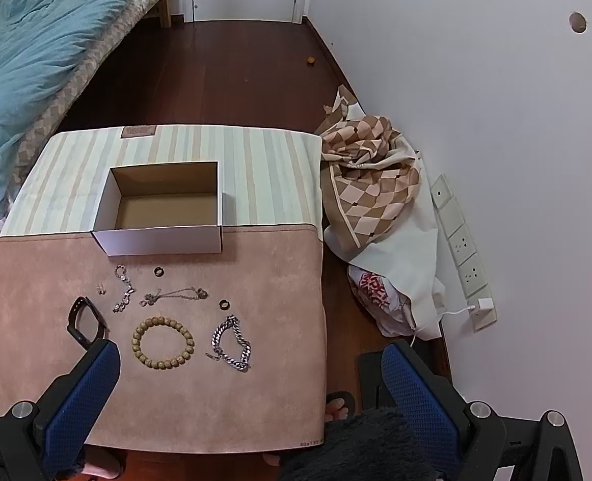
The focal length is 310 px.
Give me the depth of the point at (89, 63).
0.738 m
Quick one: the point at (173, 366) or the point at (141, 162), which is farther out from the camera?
the point at (141, 162)
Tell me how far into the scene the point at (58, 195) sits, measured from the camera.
0.447 m
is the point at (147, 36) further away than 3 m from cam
no
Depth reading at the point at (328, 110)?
1.104 m
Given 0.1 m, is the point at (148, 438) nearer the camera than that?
no
